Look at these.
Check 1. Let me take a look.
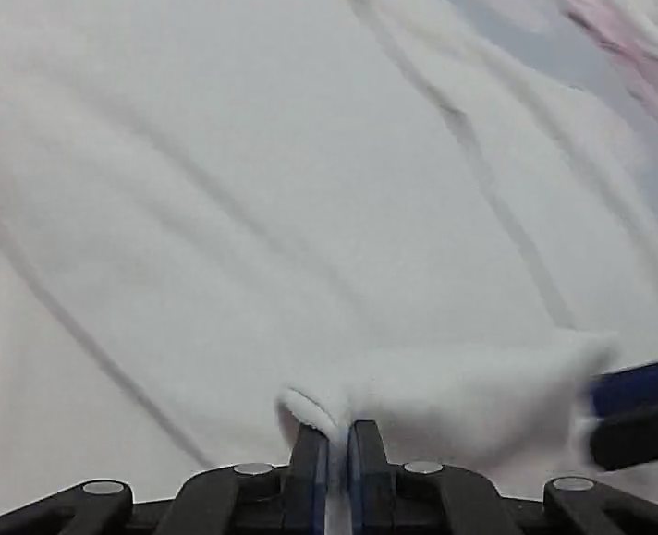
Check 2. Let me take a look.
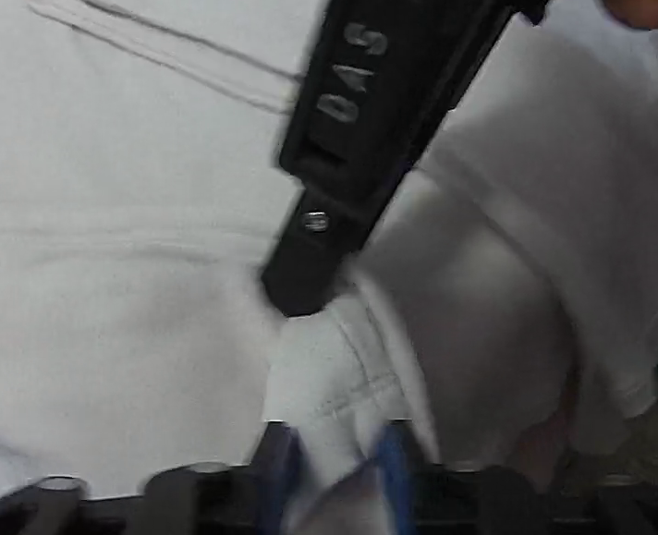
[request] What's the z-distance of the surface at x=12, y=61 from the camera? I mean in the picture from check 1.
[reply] Close to 30.0 centimeters.
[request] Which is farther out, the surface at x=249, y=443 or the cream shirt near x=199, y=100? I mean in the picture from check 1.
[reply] The cream shirt near x=199, y=100.
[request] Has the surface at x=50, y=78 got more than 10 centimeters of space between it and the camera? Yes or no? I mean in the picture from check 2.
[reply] Yes.
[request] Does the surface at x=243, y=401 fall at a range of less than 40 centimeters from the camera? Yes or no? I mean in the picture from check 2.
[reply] Yes.
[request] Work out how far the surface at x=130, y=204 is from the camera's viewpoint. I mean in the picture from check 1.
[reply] Looks like 27.8 centimeters.
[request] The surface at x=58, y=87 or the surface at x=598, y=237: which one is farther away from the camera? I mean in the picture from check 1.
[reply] The surface at x=598, y=237 is deeper.
